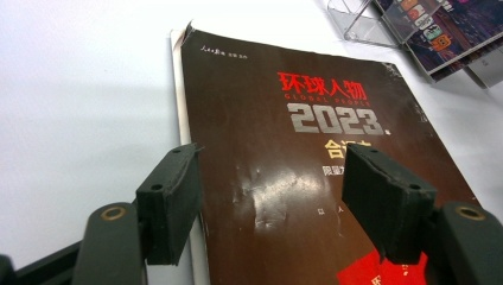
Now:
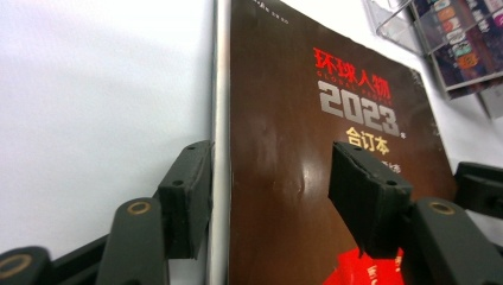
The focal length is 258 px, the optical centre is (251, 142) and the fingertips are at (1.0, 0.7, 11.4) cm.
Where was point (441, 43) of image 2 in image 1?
[412, 31]
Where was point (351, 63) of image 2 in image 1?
[319, 76]
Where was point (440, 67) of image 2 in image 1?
[417, 53]
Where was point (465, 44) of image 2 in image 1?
[435, 27]
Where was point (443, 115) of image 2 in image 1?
[429, 100]
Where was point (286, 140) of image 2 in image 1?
[262, 173]
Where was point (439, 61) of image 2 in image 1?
[414, 48]
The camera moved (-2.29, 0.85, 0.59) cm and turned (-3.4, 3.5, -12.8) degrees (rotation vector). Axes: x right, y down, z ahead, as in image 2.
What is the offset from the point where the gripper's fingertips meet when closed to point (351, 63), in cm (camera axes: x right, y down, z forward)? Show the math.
Match in image 1: (319, 76)
Lens distortion: small
With the camera's turn undone = (319, 76) rotated by (3.4, -3.5, 12.8) degrees = (318, 76)
Parallax in x = 318 - 351 = -33 px
Pixels from centre = 318 - 251 = 67 px
Depth = (focal length * move right - pixels from centre * move ahead) / parallax = (258 * (-2.29) - 67 * 0.59) / (-33) = (-590.82 - 39.53) / (-33) = -630.35 / (-33) = 19.1 cm
Right of the camera = (x - centre x) * depth / focal length = (351 - 251) * 19.1 / 258 = 7.4 cm
Down from the camera = (y - centre y) * depth / focal length = (63 - 142) * 19.1 / 258 = -5.8 cm
From the fingertips = (right, down, depth) - fingertips = (7.4, -5.8, 19.1) - (1.0, 0.7, 11.4) = (6.4, -6.5, 7.7) cm
Between the fingers? no
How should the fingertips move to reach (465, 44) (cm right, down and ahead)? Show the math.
Match in image 1: (435, 27)
Lens distortion: small
With the camera's turn undone = (435, 27) rotated by (3.4, -3.5, 12.8) degrees = (438, 55)
Parallax in x = 438 - 465 = -27 px
Pixels from centre = 438 - 251 = 187 px
Depth = (focal length * move right - pixels from centre * move ahead) / parallax = (258 * (-2.29) - 187 * 0.59) / (-27) = (-590.82 - 110.33) / (-27) = -701.15 / (-27) = 26.0 cm
Right of the camera ~ 21.8 cm
Down from the camera ~ -10.0 cm
From the fingertips = (right, down, depth) - fingertips = (21.8, -10.0, 26.0) - (1.0, 0.7, 11.4) = (20.8, -10.7, 14.6) cm
Between the fingers? no
